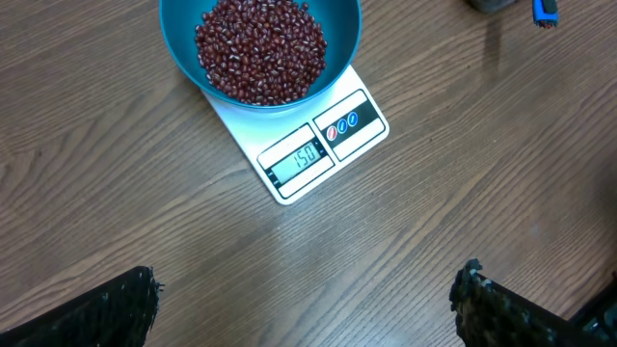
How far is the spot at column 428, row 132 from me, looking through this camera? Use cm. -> 37.7 cm, roughly.
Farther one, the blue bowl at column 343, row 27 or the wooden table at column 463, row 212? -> The wooden table is the farther one.
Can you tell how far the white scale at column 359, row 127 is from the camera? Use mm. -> 347 mm or so.
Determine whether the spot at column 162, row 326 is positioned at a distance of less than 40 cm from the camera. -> Yes
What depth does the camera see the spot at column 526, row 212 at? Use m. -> The spot at column 526, row 212 sits about 0.383 m away.
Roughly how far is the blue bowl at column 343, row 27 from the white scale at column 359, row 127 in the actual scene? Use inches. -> Somewhere around 4.1 in.
